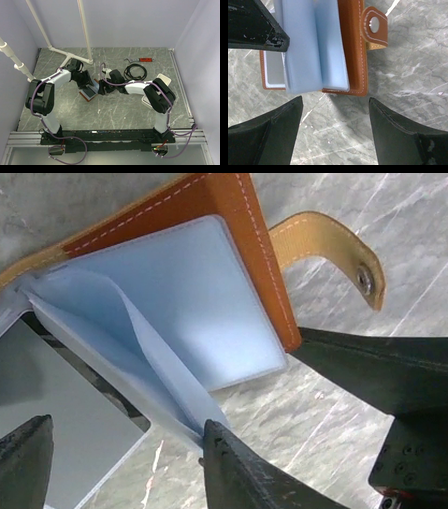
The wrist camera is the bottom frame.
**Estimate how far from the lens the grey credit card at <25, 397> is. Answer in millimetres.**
149 mm

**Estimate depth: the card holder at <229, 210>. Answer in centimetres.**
14 cm

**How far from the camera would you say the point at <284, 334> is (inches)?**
7 in

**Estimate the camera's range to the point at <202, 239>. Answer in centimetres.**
14 cm

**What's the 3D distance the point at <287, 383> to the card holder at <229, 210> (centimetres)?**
15 cm

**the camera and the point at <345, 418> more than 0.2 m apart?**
yes

